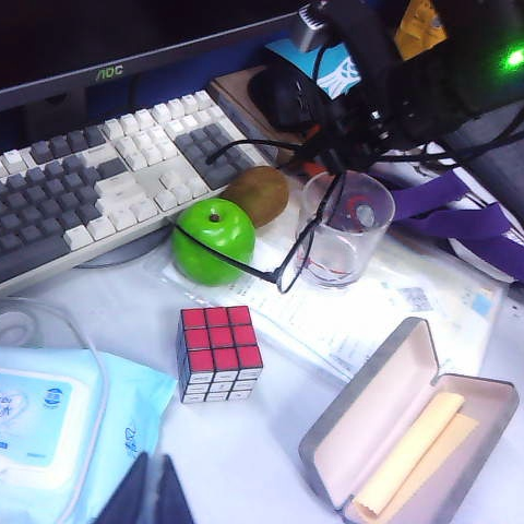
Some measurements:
Question: Would a 0.1 m advance of the TCP along its approach vector fall short of the case at x=349, y=441? Format: JSON
Answer: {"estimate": true}

Question: sideways move needed to align with the case at x=349, y=441 in meters? Format: JSON Positive means left.
Answer: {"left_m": -0.126}

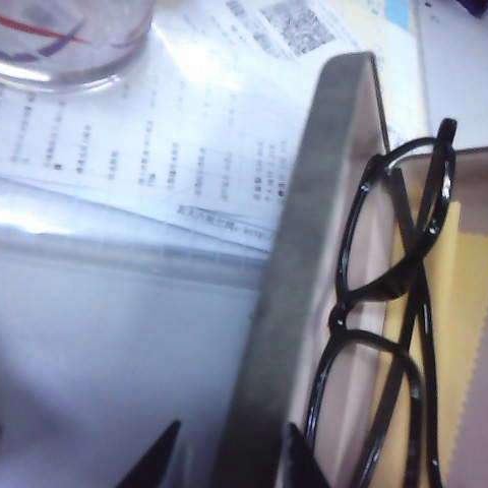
Question: sideways move needed to align with the yellow cloth at x=464, y=261 in meters? Format: JSON Count left as positive.
Answer: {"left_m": -0.080}

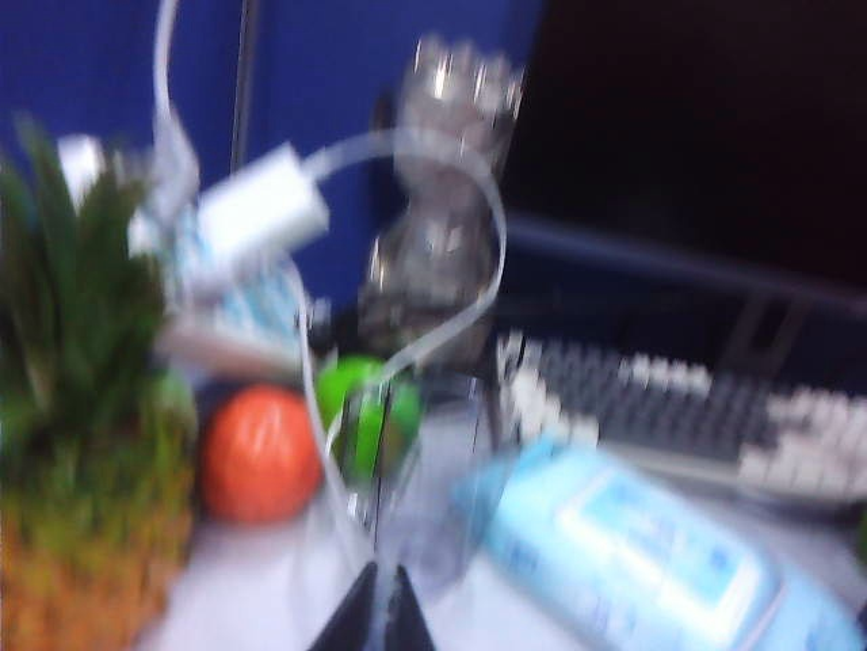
Question: sideways move needed to align with the orange at x=260, y=460 in meters? Format: JSON Positive means left.
Answer: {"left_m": 0.097}

